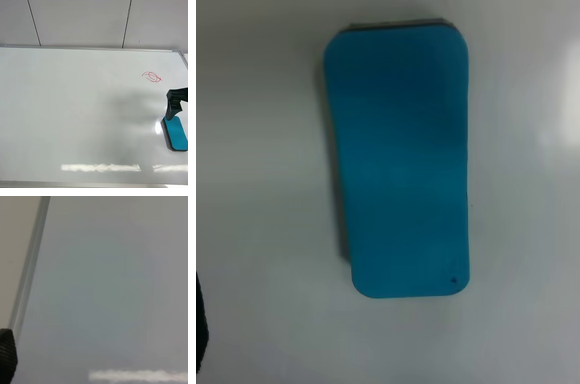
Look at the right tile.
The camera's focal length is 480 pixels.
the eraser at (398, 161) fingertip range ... 8 centimeters
